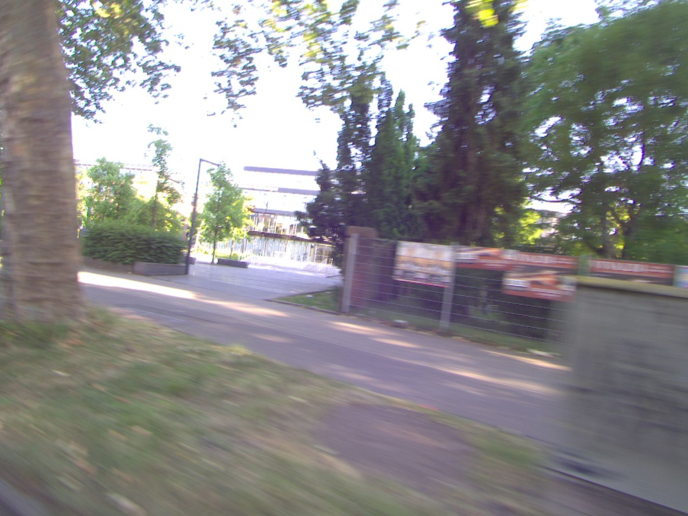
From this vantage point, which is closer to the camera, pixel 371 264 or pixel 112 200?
pixel 371 264

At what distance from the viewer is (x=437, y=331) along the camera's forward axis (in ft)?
30.4

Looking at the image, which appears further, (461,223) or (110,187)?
(110,187)

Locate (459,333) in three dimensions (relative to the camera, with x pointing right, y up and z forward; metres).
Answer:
(2.50, -1.57, 9.23)

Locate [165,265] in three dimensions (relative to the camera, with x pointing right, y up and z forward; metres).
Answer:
(-6.82, -0.26, 16.06)

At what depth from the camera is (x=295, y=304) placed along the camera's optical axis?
1148 centimetres

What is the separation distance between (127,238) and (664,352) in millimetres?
15555

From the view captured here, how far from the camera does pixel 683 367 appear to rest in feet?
7.66

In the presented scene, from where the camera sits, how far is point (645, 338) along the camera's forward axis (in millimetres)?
2437

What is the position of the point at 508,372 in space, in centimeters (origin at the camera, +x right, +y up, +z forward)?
(249, -166, 642)

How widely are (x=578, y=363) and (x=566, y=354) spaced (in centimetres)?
8

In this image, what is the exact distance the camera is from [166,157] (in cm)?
2575

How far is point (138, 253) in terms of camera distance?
1480 cm

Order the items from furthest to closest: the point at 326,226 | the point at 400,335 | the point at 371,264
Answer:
the point at 326,226, the point at 371,264, the point at 400,335

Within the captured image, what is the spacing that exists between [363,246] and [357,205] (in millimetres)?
7764

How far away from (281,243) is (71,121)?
2626 inches

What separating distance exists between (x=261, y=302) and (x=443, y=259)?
5.01 m

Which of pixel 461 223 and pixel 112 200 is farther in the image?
pixel 112 200

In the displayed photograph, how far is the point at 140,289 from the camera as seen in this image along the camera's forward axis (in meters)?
10.9

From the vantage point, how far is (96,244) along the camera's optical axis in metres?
15.8

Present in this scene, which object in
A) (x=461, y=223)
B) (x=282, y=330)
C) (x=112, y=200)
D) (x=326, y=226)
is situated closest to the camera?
(x=282, y=330)

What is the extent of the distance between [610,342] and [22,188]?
5.38m

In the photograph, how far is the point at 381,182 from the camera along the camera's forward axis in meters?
17.8
